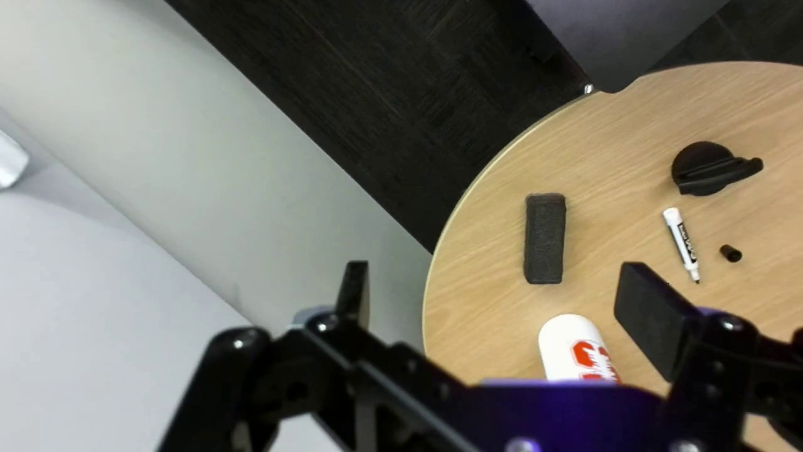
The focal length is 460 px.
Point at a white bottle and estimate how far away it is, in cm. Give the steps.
Location: (575, 356)
Endpoints: (539, 347), (605, 348)
Size in the image = sqrt((605 - 539)**2 + (348 - 347)**2) = 66 px
True size ~ 9.1 cm
Depth = focal length * true size / size in the image = 460 * 9.1 / 66 = 63.4 cm
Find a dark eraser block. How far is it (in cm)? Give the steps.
Location: (544, 226)
Endpoints: (542, 283), (546, 194)
Size in the image = sqrt((546 - 542)**2 + (283 - 194)**2) = 89 px
True size ~ 12.6 cm
Depth = focal length * true size / size in the image = 460 * 12.6 / 89 = 65.1 cm
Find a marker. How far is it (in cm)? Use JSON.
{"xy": [673, 218], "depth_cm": 61.2}
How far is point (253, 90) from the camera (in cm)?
129.1
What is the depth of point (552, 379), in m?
0.598
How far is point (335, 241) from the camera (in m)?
0.998
